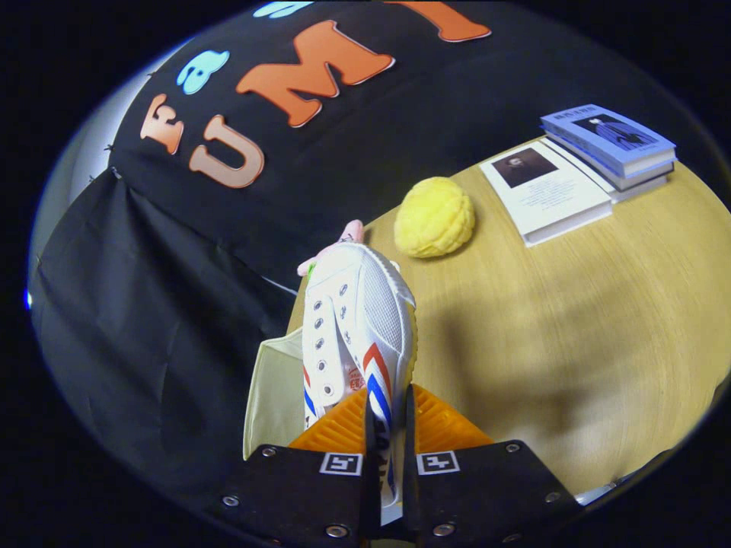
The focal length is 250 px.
Operator: Are the camera and the yellow bumpy ball near (434, 217) less than 30 in apart?
Robot: yes
Operator: Distance, the point near (273, 396) to the wooden worktop near (582, 320) (inches)? Leave out the unit.
Robot: 19.7
Operator: how far away is point (259, 442) from the camera in this shot
Use inches. Leave out the unit.
Robot: 11.7
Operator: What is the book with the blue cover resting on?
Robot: It is lying on top of other books on the table.
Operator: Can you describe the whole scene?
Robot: A wide-angle view looks past a black and orange gripper holding a white shoe with red and blue stripes. Behind it is a light wooden table with several books and a fuzzy yellow object. A black cloth hangs at the back, decorated with large orange and blue letters.
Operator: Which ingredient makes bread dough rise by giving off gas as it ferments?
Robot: Yeast
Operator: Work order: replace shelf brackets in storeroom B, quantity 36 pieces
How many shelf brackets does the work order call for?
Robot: 36 pieces
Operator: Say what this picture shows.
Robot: A gripper with orange fingers holds a white sneaker near a wooden table with books and a fluffy yellow object on it.
